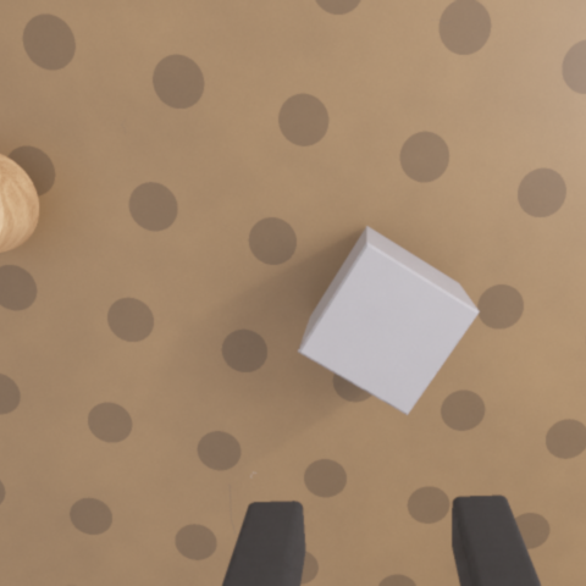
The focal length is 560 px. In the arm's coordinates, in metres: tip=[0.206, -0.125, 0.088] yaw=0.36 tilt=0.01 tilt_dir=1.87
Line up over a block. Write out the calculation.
Block: at (387, 321)
Going straight down, the gripper lands at: (372, 335)
Gap right in the image ≈ 0.006 m
Gap up in the image ≈ 0.005 m
Image right, in the arm's axes = (cos(yaw), sin(yaw)) = (cos(0.36), sin(0.36)) = (0.936, 0.352)
Image up, in the arm's axes = (-sin(yaw), cos(yaw)) = (-0.352, 0.936)
Move = gap right · image right + gap up · image up = 0.006 · (0.936, 0.352) + 0.005 · (-0.352, 0.936) = (0.004, 0.007) m
Target = tip + move = (0.206, -0.125) + (0.004, 0.007) = (0.210, -0.118) m
Distance to move = √(0.004² + 0.007²) = 0.008 m
Already lined up (within 0.02 m)? 0.008 < 0.02, so yes
